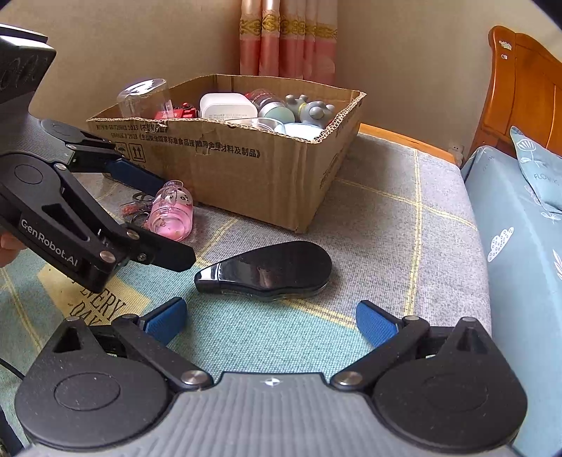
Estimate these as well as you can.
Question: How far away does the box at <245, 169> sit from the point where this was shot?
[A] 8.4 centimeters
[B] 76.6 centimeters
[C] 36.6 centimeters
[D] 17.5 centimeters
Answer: [D] 17.5 centimeters

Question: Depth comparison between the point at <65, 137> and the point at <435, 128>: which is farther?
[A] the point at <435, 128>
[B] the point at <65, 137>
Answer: [A] the point at <435, 128>

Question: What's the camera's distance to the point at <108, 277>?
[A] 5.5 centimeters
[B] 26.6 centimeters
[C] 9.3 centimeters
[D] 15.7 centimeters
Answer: [C] 9.3 centimeters

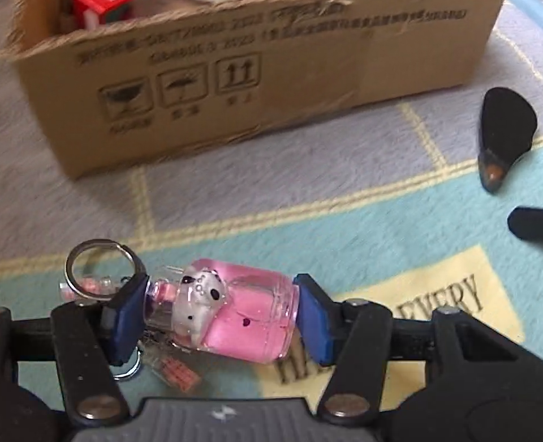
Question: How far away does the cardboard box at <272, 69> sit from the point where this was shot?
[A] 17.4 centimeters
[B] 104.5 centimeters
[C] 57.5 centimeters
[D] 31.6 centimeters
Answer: [A] 17.4 centimeters

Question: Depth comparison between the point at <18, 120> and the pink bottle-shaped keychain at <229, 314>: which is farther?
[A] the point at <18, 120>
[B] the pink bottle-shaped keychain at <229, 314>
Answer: [A] the point at <18, 120>

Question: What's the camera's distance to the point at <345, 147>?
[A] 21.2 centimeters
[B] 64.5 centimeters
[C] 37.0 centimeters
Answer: [A] 21.2 centimeters

